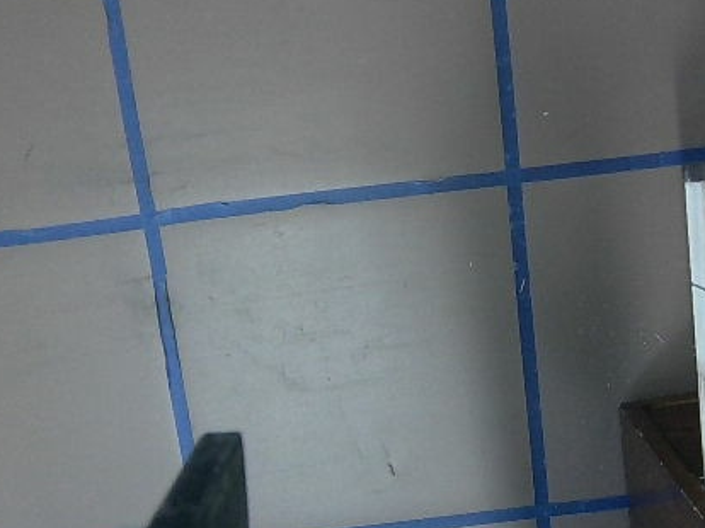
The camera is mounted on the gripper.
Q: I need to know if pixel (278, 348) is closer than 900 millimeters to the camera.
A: yes
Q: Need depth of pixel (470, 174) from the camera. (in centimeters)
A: 51.2 centimeters, roughly.
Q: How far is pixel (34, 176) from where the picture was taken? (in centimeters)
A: 53.0 centimeters.
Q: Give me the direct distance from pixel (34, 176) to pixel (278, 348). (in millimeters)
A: 191 millimeters
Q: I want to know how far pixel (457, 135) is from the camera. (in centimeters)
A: The depth is 50.8 centimeters.
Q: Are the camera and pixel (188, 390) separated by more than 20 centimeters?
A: yes
